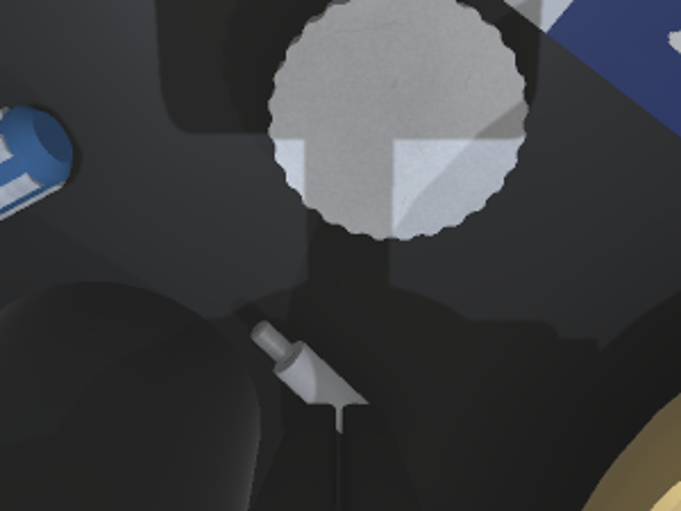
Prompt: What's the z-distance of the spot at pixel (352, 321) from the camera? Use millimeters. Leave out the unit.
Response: 181

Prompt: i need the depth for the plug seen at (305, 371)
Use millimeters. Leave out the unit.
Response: 176

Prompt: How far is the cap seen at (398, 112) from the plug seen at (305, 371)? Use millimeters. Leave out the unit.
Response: 67

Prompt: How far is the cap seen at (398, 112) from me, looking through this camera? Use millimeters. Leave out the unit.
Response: 146

